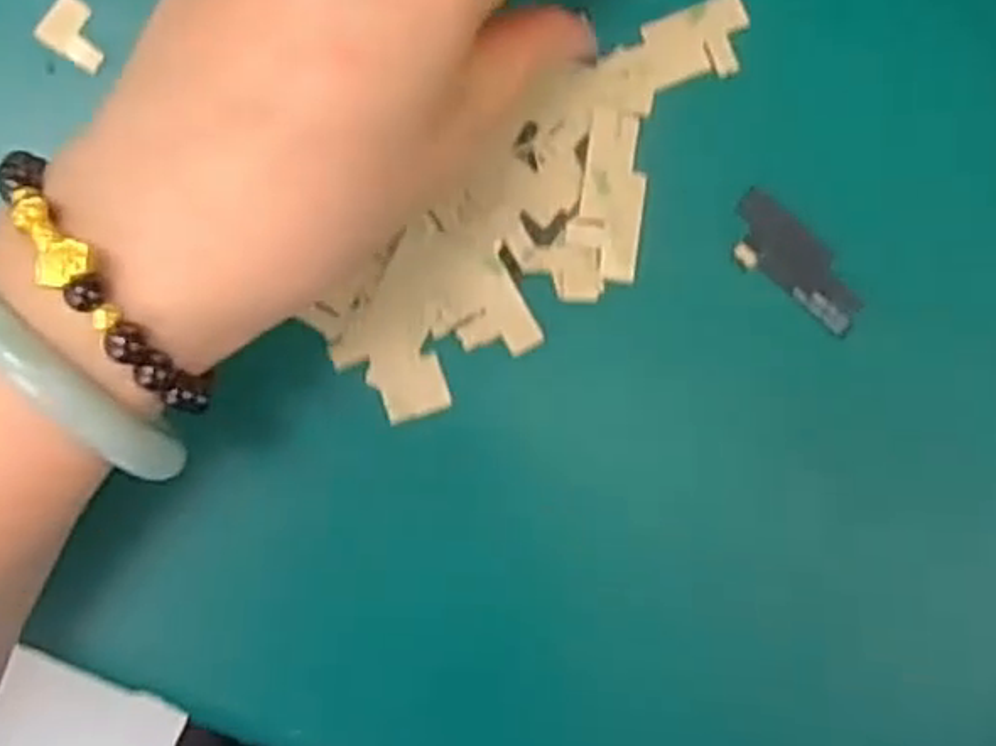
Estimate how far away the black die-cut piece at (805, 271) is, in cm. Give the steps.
Edges: (737, 216), (860, 310)
Real size: about 3.8 cm
Size in the image = sqrt((860 - 737)^2 + (310 - 216)^2) = 155 px
Focal length: about 1120 px
Depth = focal length * real size / size in the image = 1120 * 3.8 / 155 = 27.5 cm
